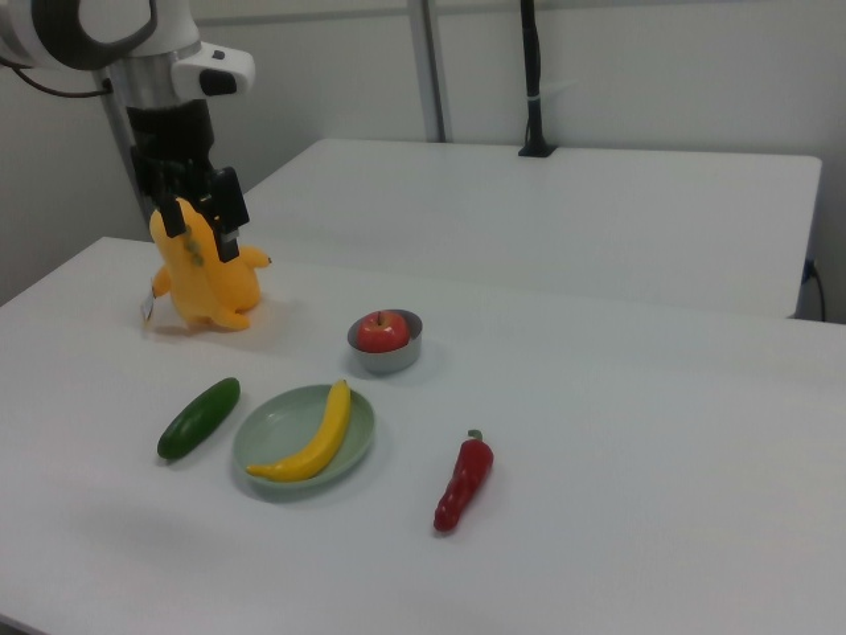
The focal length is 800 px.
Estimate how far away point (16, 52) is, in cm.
63.6
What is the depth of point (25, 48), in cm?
62.5
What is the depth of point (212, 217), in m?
0.80
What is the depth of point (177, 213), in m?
0.88
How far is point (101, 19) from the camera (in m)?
0.63
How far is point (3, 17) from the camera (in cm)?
61.4
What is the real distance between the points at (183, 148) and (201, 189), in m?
0.05
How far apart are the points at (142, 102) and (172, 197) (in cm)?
15.5
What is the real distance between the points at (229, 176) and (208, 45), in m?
0.12
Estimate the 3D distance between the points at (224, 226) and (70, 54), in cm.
21.7
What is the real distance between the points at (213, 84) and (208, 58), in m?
0.02
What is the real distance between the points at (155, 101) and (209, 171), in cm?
8.4
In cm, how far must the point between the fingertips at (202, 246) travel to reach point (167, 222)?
4.9
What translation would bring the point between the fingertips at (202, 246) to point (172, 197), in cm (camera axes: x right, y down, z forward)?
-3.4, -5.3, 0.3
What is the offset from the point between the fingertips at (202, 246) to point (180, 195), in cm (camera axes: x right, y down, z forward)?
-1.1, -4.9, -4.5
